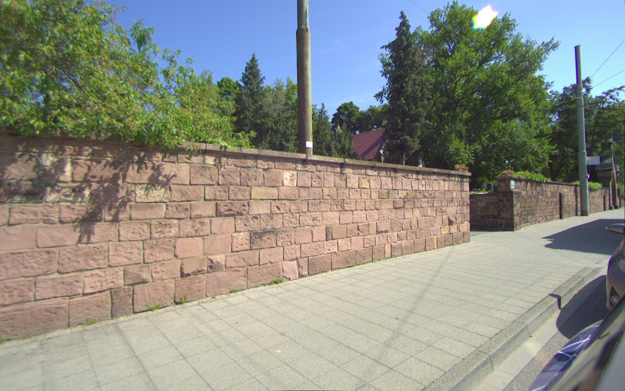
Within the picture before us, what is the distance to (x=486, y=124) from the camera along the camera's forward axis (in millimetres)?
30052

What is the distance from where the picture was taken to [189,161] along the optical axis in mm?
4095

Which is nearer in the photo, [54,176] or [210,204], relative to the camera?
[54,176]

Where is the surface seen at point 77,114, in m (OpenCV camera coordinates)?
(-2.23, -0.72, 3.12)

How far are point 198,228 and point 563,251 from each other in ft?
28.5

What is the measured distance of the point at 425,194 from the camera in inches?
306

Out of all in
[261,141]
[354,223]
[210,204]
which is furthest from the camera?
[261,141]

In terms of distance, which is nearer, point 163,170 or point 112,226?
point 112,226

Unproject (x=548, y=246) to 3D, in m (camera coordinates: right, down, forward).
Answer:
(6.46, 1.41, 8.70)

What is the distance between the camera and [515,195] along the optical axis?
12.5 metres

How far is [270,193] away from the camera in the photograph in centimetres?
487

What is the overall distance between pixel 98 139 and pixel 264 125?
22.8m

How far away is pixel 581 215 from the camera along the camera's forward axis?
63.4 ft

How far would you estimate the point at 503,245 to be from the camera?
877 cm

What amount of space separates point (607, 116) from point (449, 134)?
17.3 m

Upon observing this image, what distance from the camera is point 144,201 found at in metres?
3.72

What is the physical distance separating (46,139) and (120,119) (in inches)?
26.8

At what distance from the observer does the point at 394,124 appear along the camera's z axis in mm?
18134

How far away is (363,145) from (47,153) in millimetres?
49670

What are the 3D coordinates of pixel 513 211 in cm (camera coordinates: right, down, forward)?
(796, 73, 1254)

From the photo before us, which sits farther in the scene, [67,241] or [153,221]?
[153,221]

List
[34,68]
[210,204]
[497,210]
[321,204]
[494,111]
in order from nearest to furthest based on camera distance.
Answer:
[34,68] < [210,204] < [321,204] < [497,210] < [494,111]

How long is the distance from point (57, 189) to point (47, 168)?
0.21 metres
